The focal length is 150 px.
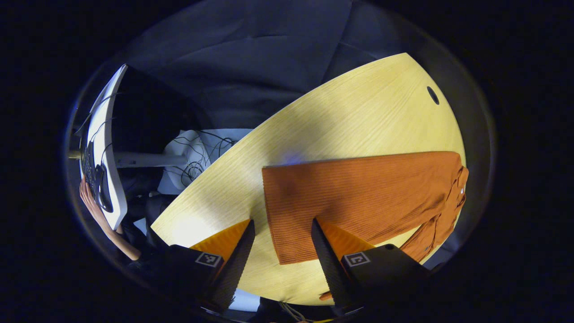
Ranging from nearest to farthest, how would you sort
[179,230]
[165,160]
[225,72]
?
[179,230] → [225,72] → [165,160]

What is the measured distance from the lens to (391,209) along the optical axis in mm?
137

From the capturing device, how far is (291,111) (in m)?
0.124

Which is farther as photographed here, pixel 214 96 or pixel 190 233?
pixel 214 96

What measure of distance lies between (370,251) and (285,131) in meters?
0.125

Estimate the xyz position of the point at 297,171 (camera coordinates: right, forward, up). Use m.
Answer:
(0.011, 0.126, -0.007)

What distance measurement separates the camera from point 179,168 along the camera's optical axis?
0.797m

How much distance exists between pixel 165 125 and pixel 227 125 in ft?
1.416

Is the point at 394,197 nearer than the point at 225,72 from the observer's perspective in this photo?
Yes

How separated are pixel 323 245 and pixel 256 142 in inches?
4.42

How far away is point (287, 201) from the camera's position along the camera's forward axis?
0.127 m

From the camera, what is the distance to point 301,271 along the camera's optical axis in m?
0.135

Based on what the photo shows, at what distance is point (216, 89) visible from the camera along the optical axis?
0.582 meters

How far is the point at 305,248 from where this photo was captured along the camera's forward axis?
13.3 centimetres

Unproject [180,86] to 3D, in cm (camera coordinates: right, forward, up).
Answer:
(-52.3, 46.5, 44.6)

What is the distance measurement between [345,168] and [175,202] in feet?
0.616

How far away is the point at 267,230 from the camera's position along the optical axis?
13.0cm

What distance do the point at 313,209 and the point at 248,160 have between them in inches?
3.17

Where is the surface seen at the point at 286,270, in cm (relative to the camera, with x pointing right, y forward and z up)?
(0.1, 13.4, -15.3)

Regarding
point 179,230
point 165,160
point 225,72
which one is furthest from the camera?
point 165,160

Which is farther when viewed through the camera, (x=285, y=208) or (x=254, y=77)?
(x=254, y=77)

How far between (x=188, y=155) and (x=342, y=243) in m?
0.988

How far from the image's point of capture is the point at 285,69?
45.4 centimetres
